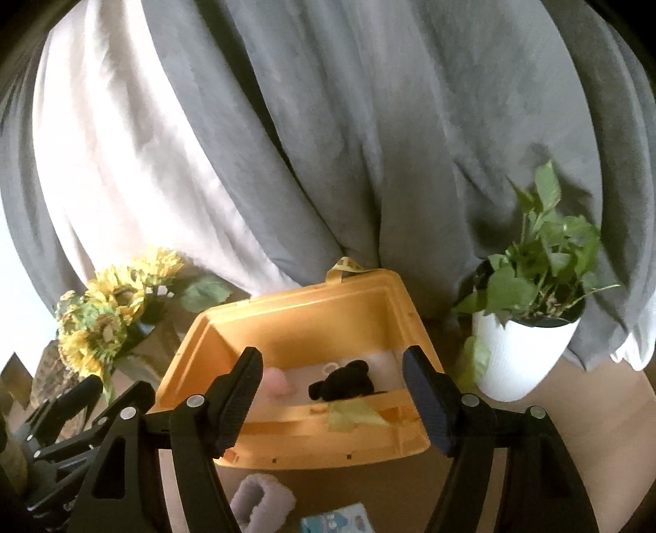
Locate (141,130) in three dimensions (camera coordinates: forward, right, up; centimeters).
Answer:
(24.2, -28.1, 22.2)

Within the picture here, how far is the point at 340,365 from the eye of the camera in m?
0.36

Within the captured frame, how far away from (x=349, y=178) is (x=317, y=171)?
0.04m

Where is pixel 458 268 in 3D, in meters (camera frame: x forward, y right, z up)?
(0.315, 0.172, 0.018)

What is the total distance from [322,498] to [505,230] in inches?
16.35

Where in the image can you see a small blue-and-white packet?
[340, 521]

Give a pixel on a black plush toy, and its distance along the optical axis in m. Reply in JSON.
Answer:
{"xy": [345, 383], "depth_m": 0.282}

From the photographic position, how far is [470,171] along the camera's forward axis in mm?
284

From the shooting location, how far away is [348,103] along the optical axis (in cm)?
24.7

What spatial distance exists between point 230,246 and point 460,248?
33.6 centimetres

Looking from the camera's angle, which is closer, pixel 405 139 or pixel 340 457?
pixel 405 139

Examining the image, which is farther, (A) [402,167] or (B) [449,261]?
(B) [449,261]

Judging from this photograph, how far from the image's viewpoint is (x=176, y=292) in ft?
1.12

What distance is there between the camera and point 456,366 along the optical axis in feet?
1.04

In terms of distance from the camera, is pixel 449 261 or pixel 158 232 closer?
pixel 449 261

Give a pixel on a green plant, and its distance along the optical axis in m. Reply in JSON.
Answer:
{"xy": [525, 340], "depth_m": 0.172}

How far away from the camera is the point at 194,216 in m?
0.33

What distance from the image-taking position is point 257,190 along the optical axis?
0.930ft

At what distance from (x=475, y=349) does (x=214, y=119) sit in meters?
0.37

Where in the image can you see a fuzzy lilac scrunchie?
(263,502)

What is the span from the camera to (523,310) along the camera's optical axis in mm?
178

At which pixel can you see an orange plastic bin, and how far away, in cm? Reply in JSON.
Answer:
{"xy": [287, 324], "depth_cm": 33.7}
